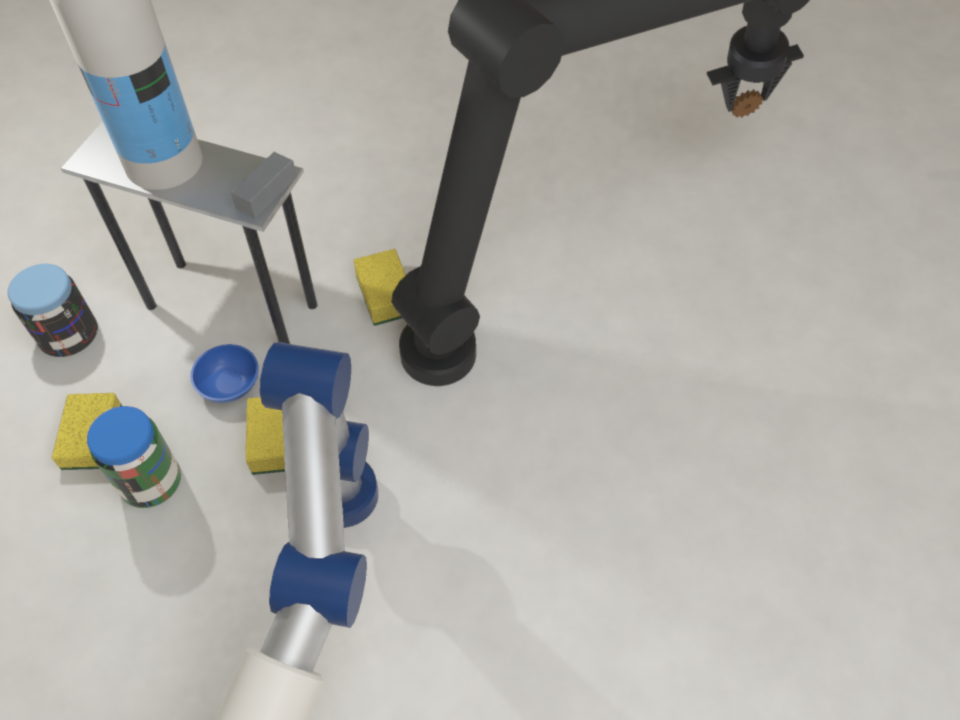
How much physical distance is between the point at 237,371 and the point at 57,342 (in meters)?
0.23

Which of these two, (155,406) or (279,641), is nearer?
(279,641)

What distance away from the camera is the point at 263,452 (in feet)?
3.60

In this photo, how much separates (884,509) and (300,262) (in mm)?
781

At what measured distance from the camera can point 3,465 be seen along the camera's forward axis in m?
1.13

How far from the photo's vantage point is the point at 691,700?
976 mm

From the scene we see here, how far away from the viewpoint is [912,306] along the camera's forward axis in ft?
4.17

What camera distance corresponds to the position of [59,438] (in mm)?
1116

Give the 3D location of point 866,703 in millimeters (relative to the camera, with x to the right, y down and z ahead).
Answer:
(410, 364, 975)

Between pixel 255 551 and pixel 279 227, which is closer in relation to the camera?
pixel 255 551

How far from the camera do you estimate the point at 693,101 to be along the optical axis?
4.936ft

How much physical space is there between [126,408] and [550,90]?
866 millimetres

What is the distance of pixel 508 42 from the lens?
0.83 m

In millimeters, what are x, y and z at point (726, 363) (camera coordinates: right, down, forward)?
(326, 5, 1216)

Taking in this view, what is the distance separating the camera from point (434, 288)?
3.526 ft

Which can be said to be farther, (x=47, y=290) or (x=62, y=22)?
(x=47, y=290)

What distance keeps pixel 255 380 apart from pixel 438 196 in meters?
0.35
